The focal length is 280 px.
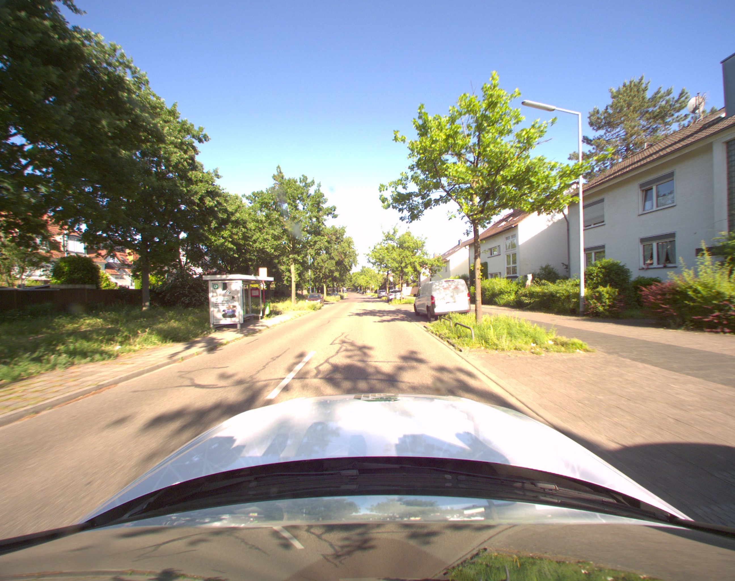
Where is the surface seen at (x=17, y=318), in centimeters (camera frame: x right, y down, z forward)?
(-1813, 149, 1405)

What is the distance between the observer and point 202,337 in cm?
1025

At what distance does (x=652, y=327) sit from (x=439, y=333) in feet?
19.9

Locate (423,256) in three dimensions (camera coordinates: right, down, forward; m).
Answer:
(5.58, -3.52, 30.07)

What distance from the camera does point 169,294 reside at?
2435 cm

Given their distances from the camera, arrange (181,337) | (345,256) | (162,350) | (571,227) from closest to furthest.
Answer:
(162,350) → (181,337) → (571,227) → (345,256)

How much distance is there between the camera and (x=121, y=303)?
21068mm

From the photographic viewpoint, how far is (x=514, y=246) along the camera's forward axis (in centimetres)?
2783

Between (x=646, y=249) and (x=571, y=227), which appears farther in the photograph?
(x=571, y=227)

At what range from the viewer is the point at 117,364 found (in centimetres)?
647

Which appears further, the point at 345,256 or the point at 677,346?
the point at 345,256

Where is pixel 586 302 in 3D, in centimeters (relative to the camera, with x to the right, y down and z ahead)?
(874, 54, 1122)

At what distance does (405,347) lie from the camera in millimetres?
7325

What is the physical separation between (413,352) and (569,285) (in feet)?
33.5

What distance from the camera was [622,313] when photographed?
11005mm

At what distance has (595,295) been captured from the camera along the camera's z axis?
10935mm

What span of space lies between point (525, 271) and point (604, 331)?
19139 millimetres

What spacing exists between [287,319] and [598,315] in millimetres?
15298

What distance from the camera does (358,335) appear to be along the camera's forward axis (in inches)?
373

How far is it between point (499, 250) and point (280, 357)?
1108 inches

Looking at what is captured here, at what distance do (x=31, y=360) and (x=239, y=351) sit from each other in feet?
13.1

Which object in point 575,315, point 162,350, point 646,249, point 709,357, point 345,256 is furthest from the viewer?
point 345,256

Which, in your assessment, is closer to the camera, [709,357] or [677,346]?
[709,357]
